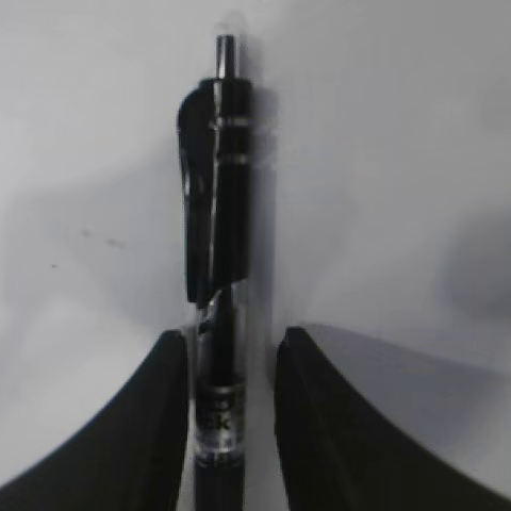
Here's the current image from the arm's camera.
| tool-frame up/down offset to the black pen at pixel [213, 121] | 5.0 cm up |
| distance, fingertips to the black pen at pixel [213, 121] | 5.1 cm |
